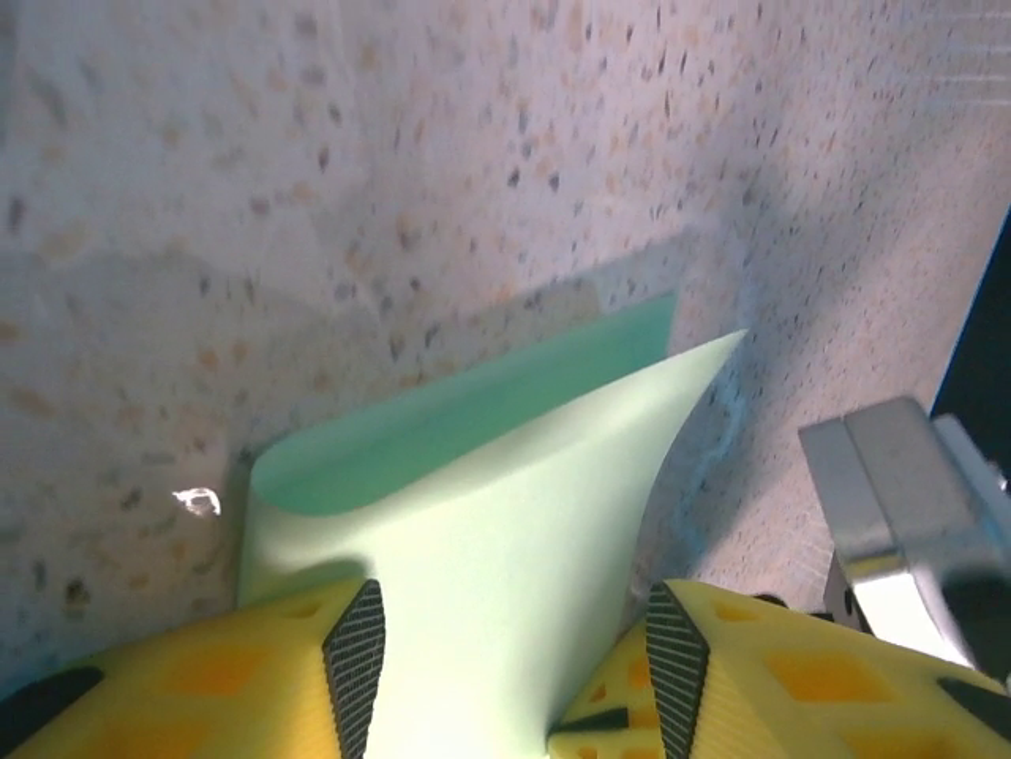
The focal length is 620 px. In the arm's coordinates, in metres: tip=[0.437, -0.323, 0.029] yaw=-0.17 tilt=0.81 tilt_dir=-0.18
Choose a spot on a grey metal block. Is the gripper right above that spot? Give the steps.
Grey metal block: pixel (901, 506)
Where the gripper would land: (441, 549)
Gap right in the picture ≈ 0.057 m
Gap up in the picture ≈ 0.006 m
Picture right, in the arm's axes = (cos(yaw), sin(yaw)) = (cos(-0.17), sin(-0.17)) = (0.986, -0.169)
Picture up, in the arm's axes = (-sin(yaw), cos(yaw)) = (0.169, 0.986)
Move = gap right × picture right + gap up × picture up = 0.057 × (0.986, -0.169) + 0.006 × (0.169, 0.986) = (0.057, -0.004) m
New position = tip + move = (0.437, -0.323) + (0.057, -0.004) = (0.494, -0.327) m
Length of the move = √(0.057² + (-0.004)²) = 0.057 m
Lined up (within 0.02 m)? 0.057 ≥ 0.02, so no
